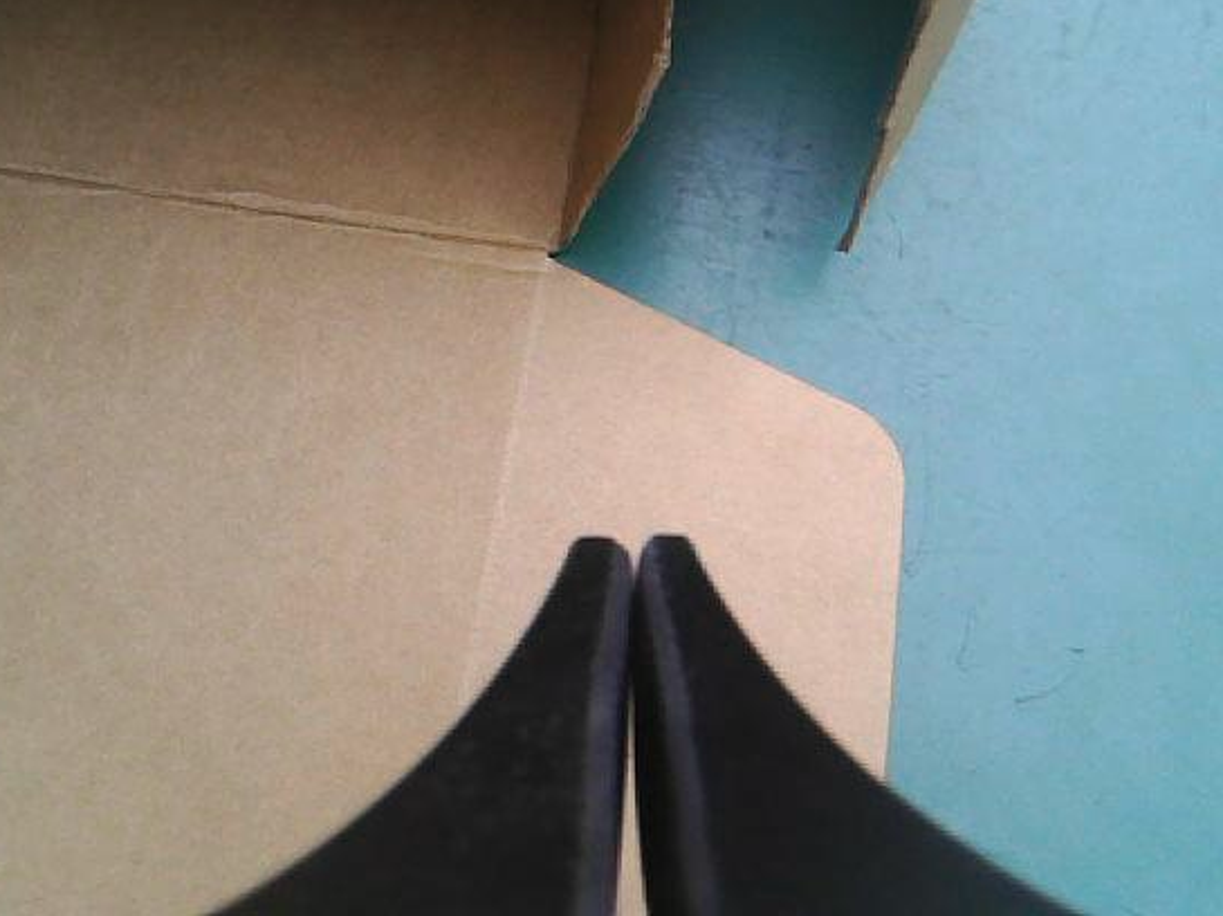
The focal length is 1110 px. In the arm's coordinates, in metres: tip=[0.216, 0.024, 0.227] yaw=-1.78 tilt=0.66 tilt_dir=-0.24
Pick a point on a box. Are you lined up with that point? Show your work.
Box: at (270, 416)
Spot straight below the gripper: (598, 639)
Gap right in the picture ≈ -0.084 m
Gap up in the picture ≈ 0.052 m
Picture right, in the arm's axes = (cos(yaw), sin(yaw)) = (cos(-1.78), sin(-1.78)) = (-0.208, -0.978)
Picture up, in the arm's axes = (-sin(yaw), cos(yaw)) = (0.978, -0.208)
Move = gap right · picture right + gap up · picture up = -0.084 · (-0.208, -0.978) + 0.052 · (0.978, -0.208) = (0.068, 0.071) m
Target = tip + move = (0.216, 0.024) + (0.068, 0.071) = (0.284, 0.095) m
Length of the move = √(0.068² + 0.071²) = 0.098 m
Lined up (within 0.02 m)? 0.098 ≥ 0.02, so no
